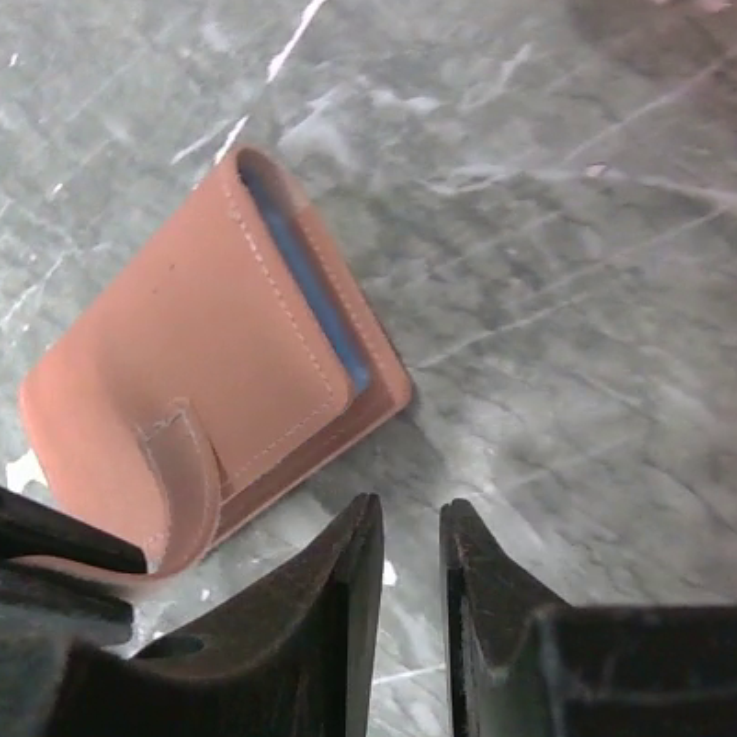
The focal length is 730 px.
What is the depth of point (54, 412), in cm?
20.1
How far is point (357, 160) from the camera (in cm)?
17.9
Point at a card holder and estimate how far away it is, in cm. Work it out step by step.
Location: (195, 381)
Edges: (122, 271), (287, 492)
Span in pixels = sqrt((287 - 122)**2 + (492 - 271)**2) = 276 px
Physical span ~ 7.3 cm
Depth = focal length * physical span / span in pixels = 730 * 7.3 / 276 = 19.3 cm
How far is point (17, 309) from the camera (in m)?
0.25
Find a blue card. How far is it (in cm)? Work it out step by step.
Location: (309, 294)
Edges: (249, 170), (366, 385)
Span in pixels = sqrt((366 - 249)**2 + (385 - 170)**2) = 245 px
Physical span ~ 5.8 cm
Depth = focal length * physical span / span in pixels = 730 * 5.8 / 245 = 17.3 cm
